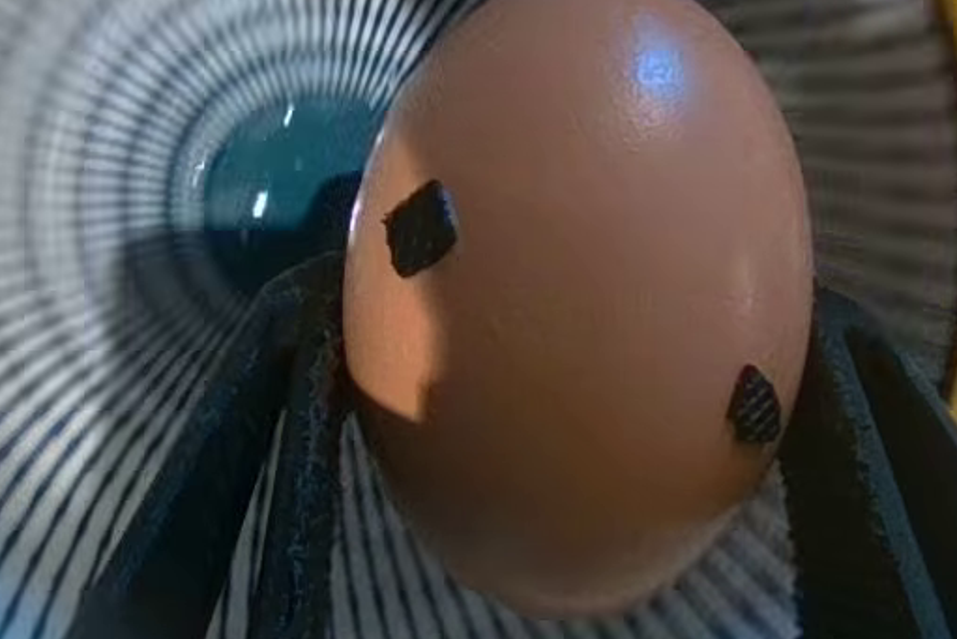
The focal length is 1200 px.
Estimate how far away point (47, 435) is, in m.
0.128
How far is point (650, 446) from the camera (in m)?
0.092
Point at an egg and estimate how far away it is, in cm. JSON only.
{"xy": [581, 212], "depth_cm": 8.9}
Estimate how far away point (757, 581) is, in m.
0.132
